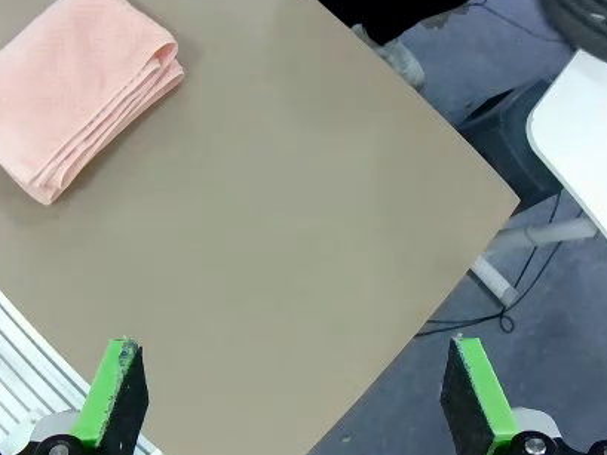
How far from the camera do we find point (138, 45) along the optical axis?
62.0 cm

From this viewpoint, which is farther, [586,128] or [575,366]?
[575,366]

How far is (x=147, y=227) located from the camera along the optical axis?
2.192 feet

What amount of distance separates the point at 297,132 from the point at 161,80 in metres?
0.193

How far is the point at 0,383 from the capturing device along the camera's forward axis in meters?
0.740

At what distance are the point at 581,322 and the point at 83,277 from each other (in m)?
1.745

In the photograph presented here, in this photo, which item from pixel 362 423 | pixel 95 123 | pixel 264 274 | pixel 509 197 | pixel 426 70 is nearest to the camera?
pixel 95 123

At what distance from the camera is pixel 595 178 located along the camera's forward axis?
2.604ft

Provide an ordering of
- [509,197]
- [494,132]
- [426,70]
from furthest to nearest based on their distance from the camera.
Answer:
[426,70]
[494,132]
[509,197]

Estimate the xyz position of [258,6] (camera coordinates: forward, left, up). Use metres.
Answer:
(0.721, 0.061, 0.316)

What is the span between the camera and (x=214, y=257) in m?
0.678

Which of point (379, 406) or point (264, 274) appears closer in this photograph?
point (264, 274)

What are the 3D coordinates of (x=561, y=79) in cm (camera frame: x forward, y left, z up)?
(79.9, -43.1, 24.2)

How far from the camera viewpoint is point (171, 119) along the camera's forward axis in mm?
685

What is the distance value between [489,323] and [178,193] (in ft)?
4.448

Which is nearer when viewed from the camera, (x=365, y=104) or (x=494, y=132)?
(x=365, y=104)

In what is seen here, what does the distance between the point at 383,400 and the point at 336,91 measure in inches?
46.91

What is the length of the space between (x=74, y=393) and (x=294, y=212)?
449mm

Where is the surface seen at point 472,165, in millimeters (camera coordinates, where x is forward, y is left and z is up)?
(751, -246, 89)

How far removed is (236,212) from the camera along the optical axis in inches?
27.09

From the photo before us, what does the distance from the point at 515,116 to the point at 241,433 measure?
3.390 feet

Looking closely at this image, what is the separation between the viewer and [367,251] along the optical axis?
0.711m

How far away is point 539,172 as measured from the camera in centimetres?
127.5
